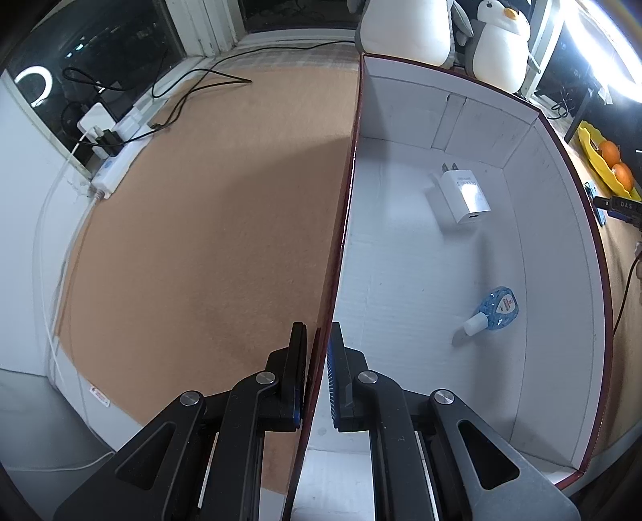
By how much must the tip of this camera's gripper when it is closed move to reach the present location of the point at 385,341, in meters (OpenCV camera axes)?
(0.051, 0.020, 0.041)

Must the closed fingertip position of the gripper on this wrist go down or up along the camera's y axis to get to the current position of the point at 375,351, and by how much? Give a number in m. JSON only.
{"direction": "down", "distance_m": 0.026}

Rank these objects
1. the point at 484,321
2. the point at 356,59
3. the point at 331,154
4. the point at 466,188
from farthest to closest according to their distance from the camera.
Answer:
the point at 356,59 > the point at 331,154 > the point at 466,188 > the point at 484,321

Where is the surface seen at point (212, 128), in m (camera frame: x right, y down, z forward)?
(-0.138, -0.184, 0.269)

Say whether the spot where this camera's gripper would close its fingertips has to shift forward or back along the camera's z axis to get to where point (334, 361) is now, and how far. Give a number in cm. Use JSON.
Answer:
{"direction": "back", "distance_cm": 4.4}

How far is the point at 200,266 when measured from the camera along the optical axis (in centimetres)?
20.2

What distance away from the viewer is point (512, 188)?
203 millimetres

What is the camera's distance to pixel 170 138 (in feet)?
0.901

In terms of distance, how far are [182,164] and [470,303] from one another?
1.110ft

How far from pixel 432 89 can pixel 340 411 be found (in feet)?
0.797

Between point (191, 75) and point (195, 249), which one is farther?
point (191, 75)

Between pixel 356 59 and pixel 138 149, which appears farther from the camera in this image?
pixel 356 59

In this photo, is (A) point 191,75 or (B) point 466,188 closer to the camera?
(B) point 466,188

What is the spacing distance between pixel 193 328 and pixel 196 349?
0.018 meters

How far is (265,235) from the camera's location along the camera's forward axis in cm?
20.7

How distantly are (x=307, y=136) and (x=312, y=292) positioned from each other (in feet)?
0.573

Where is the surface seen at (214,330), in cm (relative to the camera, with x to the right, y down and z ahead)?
(-8.2, 5.1, 18.2)

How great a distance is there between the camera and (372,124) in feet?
0.705

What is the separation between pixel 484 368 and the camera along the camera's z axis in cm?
15.5

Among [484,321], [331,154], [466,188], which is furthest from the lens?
[331,154]

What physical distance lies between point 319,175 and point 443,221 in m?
0.124

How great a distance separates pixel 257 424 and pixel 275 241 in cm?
16.1

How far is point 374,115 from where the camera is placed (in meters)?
0.203

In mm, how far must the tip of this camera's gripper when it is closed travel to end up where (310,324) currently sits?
50

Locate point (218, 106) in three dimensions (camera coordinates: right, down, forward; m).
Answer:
(-0.146, -0.239, 0.289)

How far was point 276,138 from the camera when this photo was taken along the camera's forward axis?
24.9cm

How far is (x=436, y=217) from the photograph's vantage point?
7.95 inches
